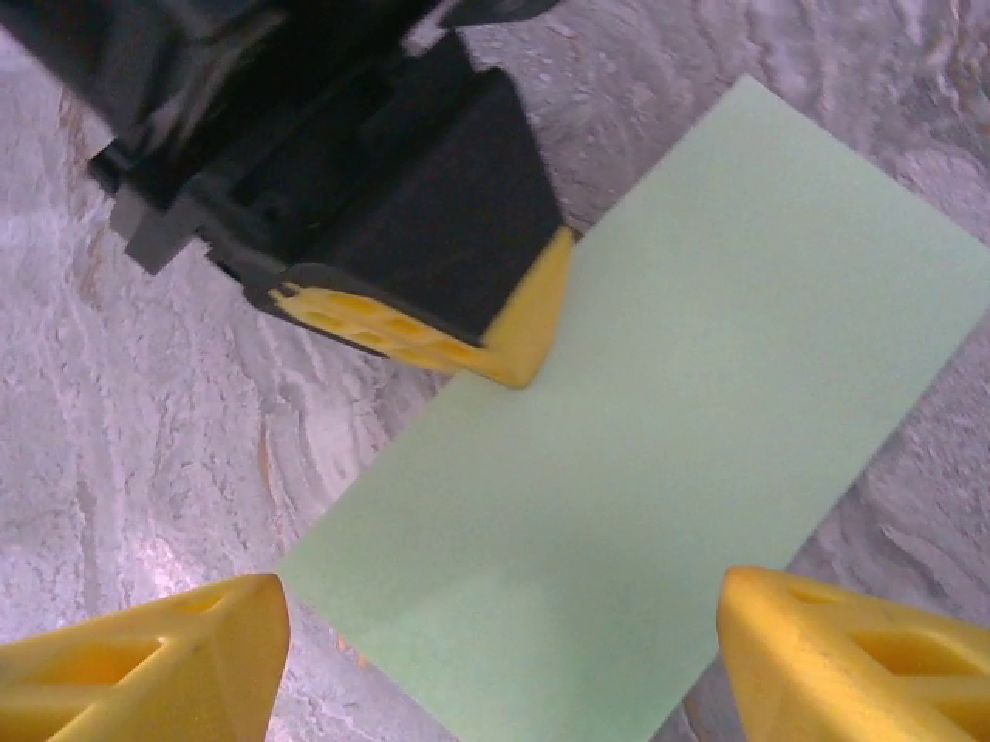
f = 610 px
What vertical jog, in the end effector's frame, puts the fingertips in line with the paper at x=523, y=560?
down by 47 mm
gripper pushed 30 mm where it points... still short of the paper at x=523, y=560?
yes
